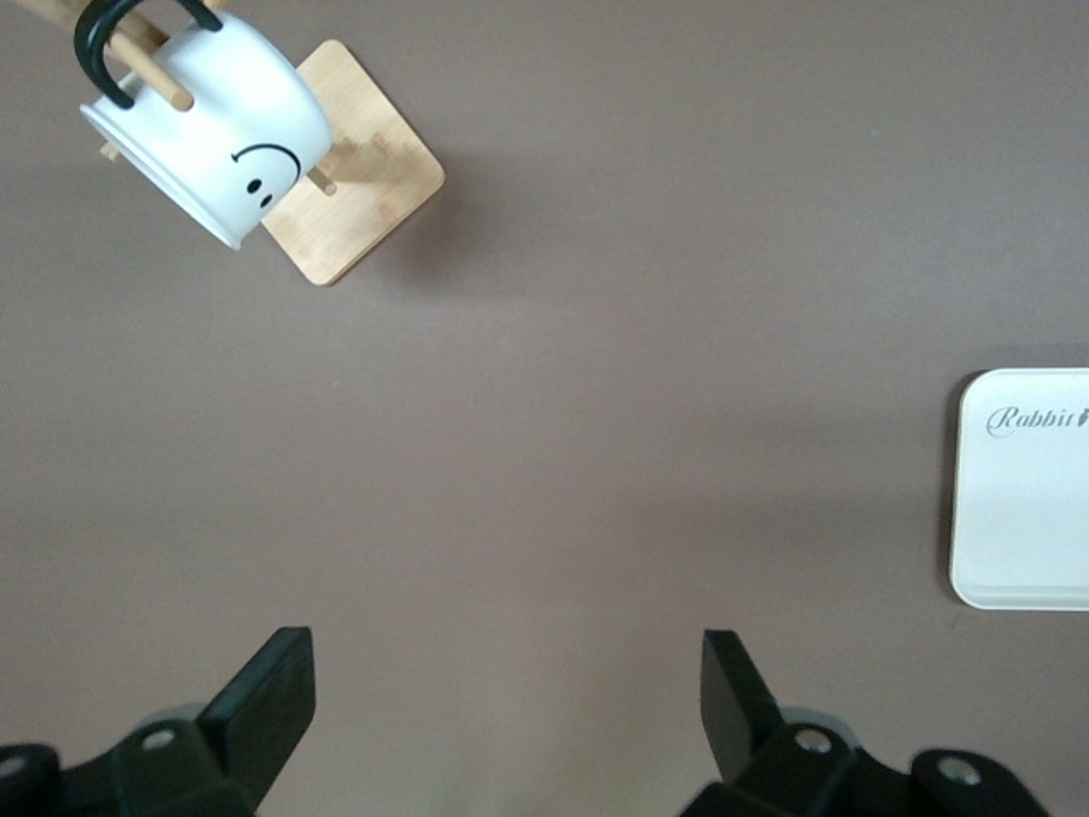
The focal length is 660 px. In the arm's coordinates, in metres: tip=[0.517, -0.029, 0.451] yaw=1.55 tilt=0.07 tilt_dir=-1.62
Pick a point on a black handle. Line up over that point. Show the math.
Black handle: pixel (96, 33)
Spot straight below the gripper: (573, 439)
Gap right in the image: about -0.195 m
Gap up in the image: about 0.221 m
Image right, in the arm's axes = (cos(yaw), sin(yaw)) = (cos(1.55), sin(1.55)) = (0.021, 1.000)
Image up, in the arm's axes = (-sin(yaw), cos(yaw)) = (-1.000, 0.021)
Move = gap right * image right + gap up * image up = -0.195 * (0.021, 1.000) + 0.221 * (-1.000, 0.021) = (-0.225, -0.190) m
New position = tip + move = (0.517, -0.029) + (-0.225, -0.190) = (0.292, -0.219) m
Length of the move = sqrt((-0.225)^2 + (-0.190)^2) = 0.294 m
Lined up already (within 0.02 m)? 0.294 >= 0.02, so no
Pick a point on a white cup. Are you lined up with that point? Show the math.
White cup: pixel (228, 157)
Spot straight below the gripper: (573, 439)
Gap right in the image: about -0.160 m
Gap up in the image: about 0.179 m
Image right, in the arm's axes = (cos(yaw), sin(yaw)) = (cos(1.55), sin(1.55)) = (0.021, 1.000)
Image up, in the arm's axes = (-sin(yaw), cos(yaw)) = (-1.000, 0.021)
Move = gap right * image right + gap up * image up = -0.160 * (0.021, 1.000) + 0.179 * (-1.000, 0.021) = (-0.182, -0.156) m
New position = tip + move = (0.517, -0.029) + (-0.182, -0.156) = (0.335, -0.185) m
Length of the move = sqrt((-0.182)^2 + (-0.156)^2) = 0.240 m
Lined up (within 0.02 m)? 0.240 >= 0.02, so no
